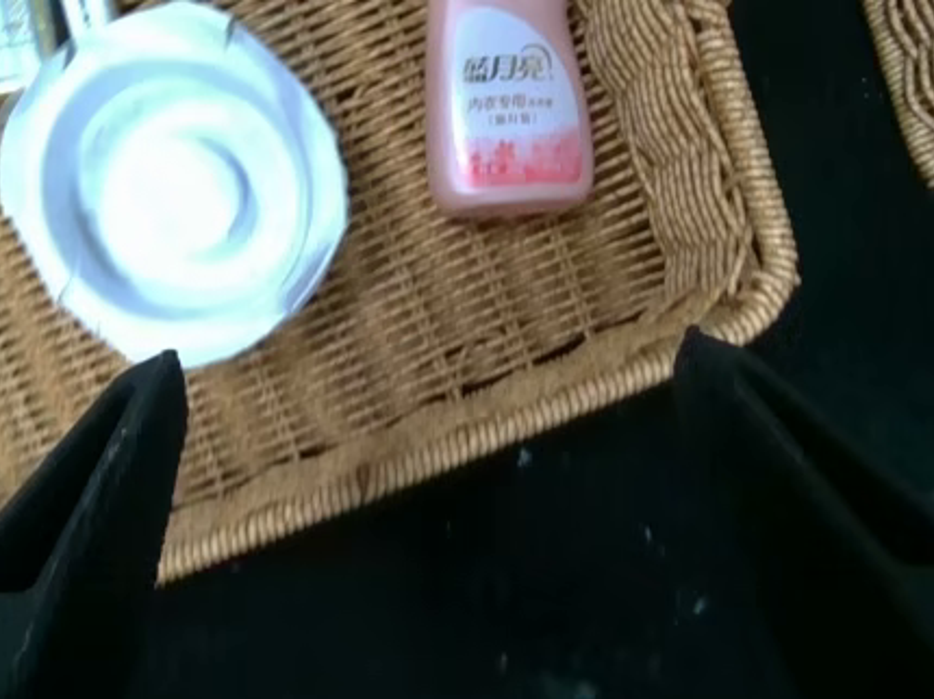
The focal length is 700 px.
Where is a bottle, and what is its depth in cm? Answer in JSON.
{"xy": [509, 148], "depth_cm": 22.1}
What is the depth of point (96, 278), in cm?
21.7
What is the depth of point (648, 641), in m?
0.271
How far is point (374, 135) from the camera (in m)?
0.251
